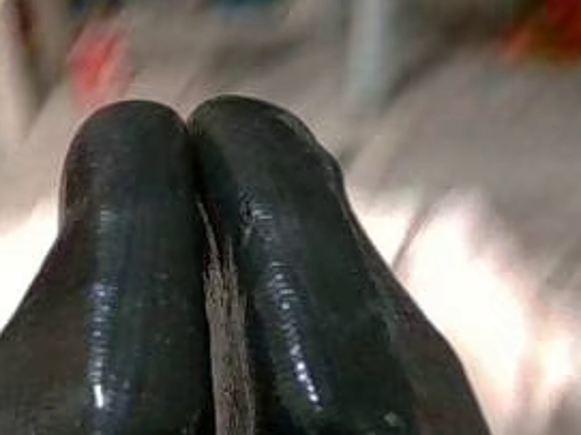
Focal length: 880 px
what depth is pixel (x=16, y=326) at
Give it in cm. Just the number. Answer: 6.4
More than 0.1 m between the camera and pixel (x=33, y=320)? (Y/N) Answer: N
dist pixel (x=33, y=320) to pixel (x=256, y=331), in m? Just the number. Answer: 0.016
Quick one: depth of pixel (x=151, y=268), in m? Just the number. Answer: 0.066
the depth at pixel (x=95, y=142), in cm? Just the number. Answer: 8.5
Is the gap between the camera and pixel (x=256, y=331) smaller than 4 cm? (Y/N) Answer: N
